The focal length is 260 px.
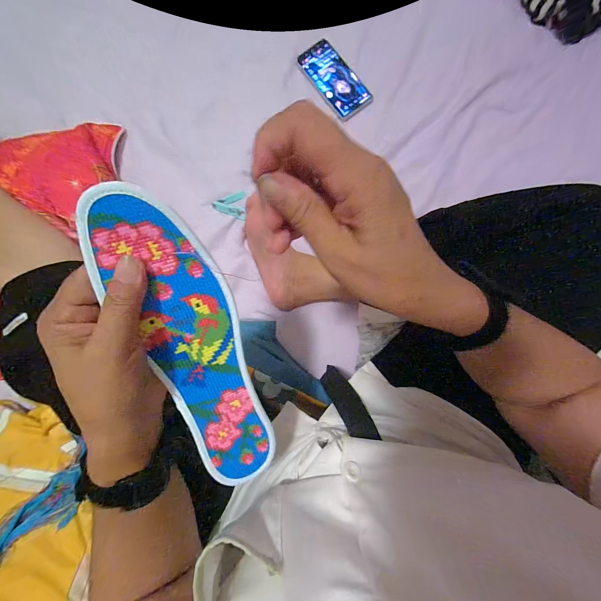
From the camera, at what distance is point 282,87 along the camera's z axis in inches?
20.45

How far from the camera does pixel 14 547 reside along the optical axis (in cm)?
33.4

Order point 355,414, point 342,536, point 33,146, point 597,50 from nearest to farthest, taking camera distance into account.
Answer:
point 342,536 < point 355,414 < point 33,146 < point 597,50

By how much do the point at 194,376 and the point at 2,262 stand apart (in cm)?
52.4

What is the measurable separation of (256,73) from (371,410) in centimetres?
66.2

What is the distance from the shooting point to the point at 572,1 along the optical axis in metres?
0.464

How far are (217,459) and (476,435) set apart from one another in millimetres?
256

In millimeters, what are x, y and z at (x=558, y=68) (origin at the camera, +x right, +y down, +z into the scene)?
(499, -449, 509)

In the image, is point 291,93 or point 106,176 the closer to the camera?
point 106,176

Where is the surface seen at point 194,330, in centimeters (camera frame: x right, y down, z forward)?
(-7.9, 2.3, 19.6)

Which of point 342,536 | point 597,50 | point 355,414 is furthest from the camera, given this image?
point 597,50

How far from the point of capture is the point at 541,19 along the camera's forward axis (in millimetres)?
494

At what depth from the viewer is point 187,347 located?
196 millimetres

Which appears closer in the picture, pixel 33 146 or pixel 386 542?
pixel 386 542

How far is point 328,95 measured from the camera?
51.9 centimetres

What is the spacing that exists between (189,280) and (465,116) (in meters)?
0.601

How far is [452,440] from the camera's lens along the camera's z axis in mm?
271

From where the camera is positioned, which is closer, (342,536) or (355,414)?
(342,536)

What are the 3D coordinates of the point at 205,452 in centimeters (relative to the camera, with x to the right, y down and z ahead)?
(-7.8, 12.5, 21.7)

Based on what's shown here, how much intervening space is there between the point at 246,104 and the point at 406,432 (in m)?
0.628

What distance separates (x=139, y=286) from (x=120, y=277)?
0.013 meters

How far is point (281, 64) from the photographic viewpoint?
530 millimetres

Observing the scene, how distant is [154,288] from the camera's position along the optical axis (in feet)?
0.591
